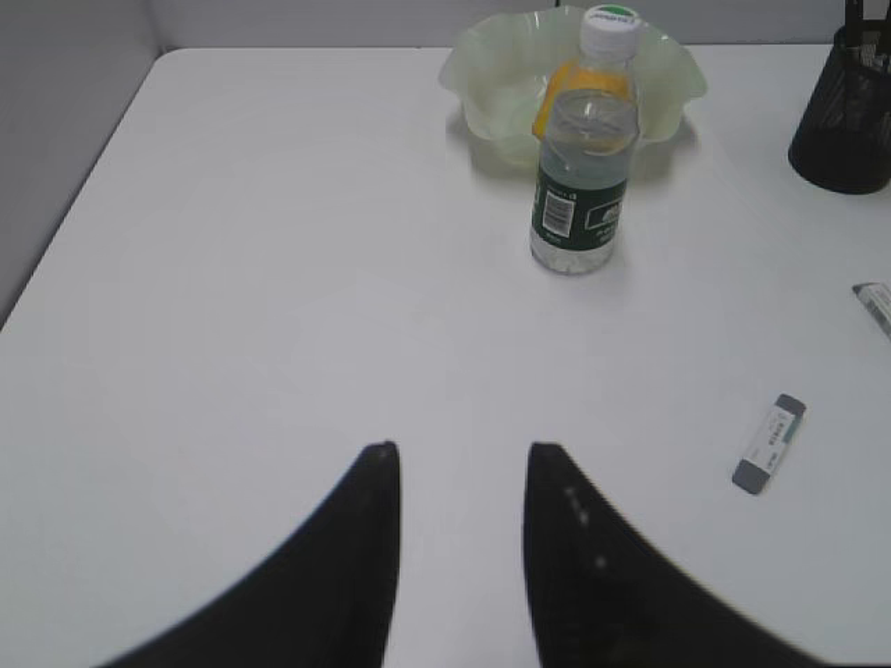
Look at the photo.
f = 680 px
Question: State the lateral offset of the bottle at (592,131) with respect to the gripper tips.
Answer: right by 8 centimeters

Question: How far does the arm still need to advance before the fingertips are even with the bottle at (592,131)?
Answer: 31 centimeters

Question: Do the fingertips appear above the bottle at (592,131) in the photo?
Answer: no

